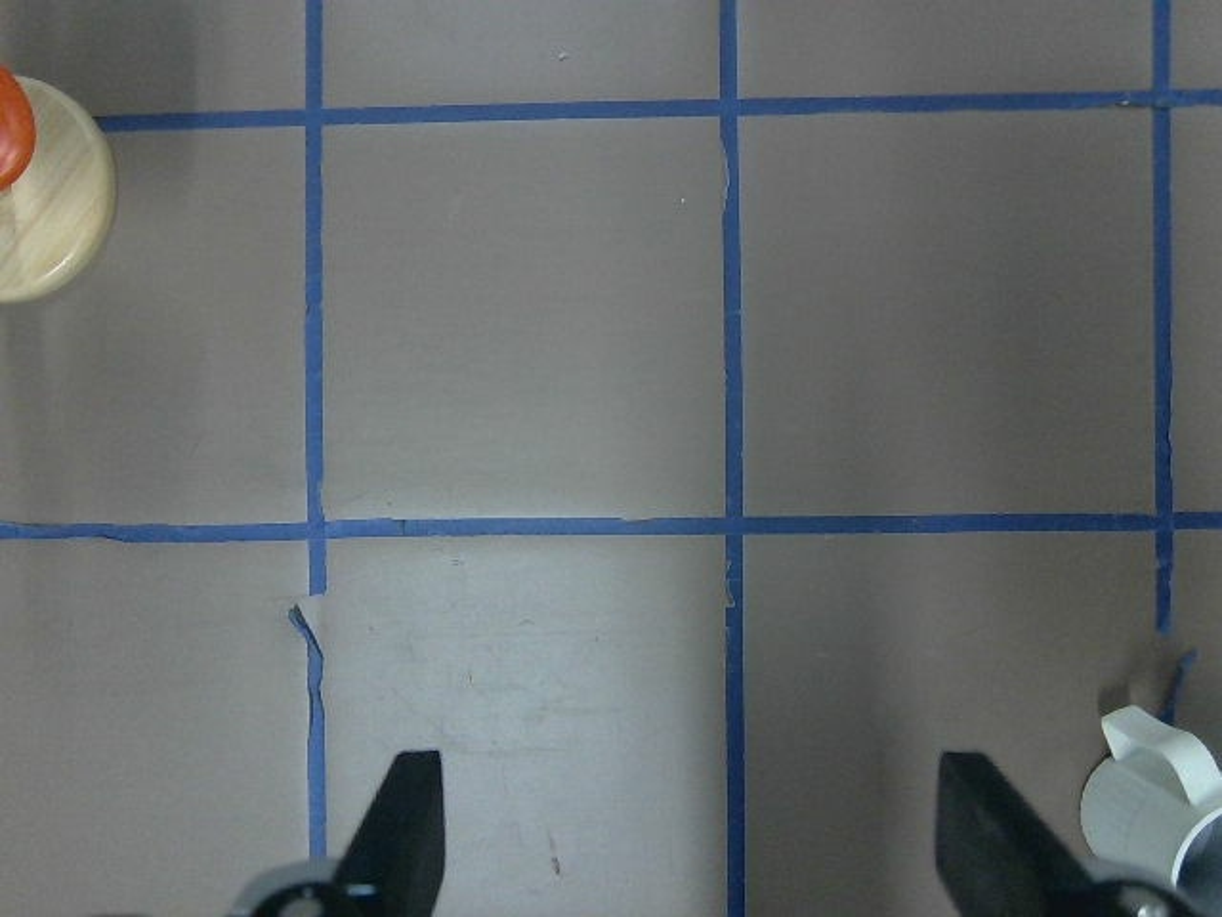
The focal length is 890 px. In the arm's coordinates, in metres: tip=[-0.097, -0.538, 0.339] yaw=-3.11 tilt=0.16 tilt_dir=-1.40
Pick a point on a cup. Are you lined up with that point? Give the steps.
Cup: at (1152, 801)
Spot straight below the gripper: (657, 589)
Gap right in the picture ~ 0.241 m
Gap up in the picture ~ -0.102 m
Picture right, in the arm's axes = (cos(yaw), sin(yaw)) = (cos(-3.11), sin(-3.11)) = (-1.000, -0.032)
Picture up, in the arm's axes = (-sin(yaw), cos(yaw)) = (0.032, -1.000)
Move = gap right * picture right + gap up * picture up = 0.241 * (-1.000, -0.032) + (-0.102) * (0.032, -1.000) = (-0.244, 0.094) m
New position = tip + move = (-0.097, -0.538) + (-0.244, 0.094) = (-0.341, -0.444) m
Length of the move = sqrt((-0.244)**2 + 0.094**2) = 0.261 m
Lined up (within 0.02 m)? 0.261 >= 0.02, so no
